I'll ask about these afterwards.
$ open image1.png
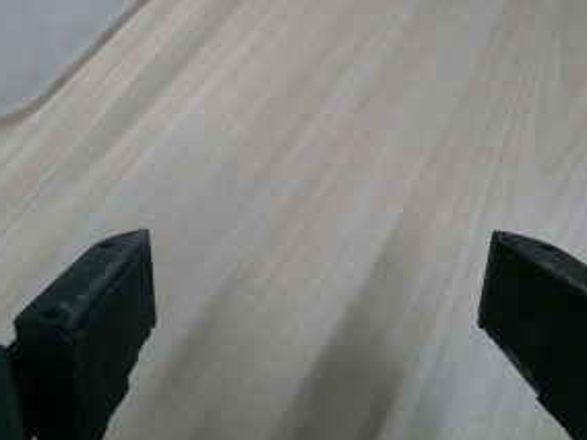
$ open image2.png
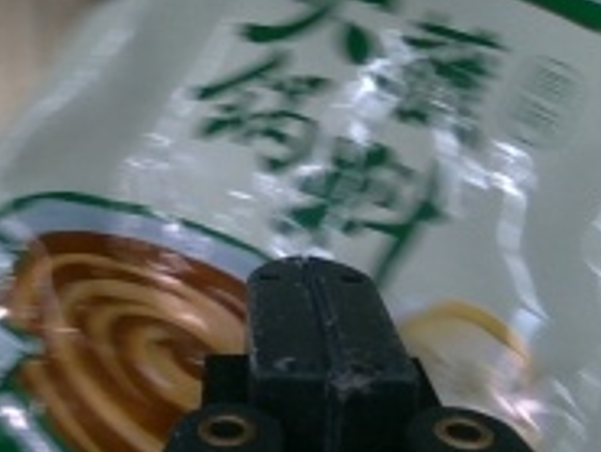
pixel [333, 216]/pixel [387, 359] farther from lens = pixel [333, 216]
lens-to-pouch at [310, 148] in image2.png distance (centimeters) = 13.1
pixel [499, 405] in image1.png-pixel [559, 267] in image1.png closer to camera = pixel [559, 267] in image1.png
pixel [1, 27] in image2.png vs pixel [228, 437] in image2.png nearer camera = pixel [228, 437] in image2.png
